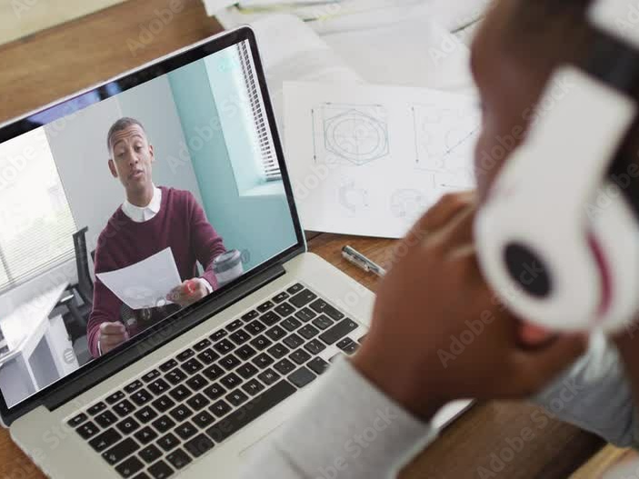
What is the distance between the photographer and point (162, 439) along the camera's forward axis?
65cm

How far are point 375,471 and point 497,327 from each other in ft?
0.39

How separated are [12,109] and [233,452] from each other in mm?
563

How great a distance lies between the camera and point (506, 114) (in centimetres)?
34

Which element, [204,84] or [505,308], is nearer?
[505,308]

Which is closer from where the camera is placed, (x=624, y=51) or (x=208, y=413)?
(x=624, y=51)

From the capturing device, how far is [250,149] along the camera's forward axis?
76 centimetres

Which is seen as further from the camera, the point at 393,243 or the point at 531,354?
the point at 393,243

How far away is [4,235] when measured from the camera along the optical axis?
654mm

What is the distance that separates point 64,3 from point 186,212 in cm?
159

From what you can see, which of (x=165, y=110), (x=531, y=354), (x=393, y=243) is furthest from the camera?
(x=393, y=243)

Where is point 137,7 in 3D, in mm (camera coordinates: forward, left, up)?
(1134, 251, 320)

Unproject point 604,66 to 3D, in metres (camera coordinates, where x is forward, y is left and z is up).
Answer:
(0.28, -0.09, 0.06)

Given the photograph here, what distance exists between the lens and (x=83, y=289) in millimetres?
686

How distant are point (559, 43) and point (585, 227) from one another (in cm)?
7

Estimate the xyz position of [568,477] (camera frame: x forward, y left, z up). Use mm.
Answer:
(670, -197, -189)

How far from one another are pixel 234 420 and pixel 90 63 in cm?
58

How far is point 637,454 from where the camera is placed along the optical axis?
651 millimetres

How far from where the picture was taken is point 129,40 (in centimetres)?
109

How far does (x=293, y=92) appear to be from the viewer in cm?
94

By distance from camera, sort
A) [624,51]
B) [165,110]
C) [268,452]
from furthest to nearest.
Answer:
[165,110], [268,452], [624,51]

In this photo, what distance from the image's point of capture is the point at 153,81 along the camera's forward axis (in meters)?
0.70

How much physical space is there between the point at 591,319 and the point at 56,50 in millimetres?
937
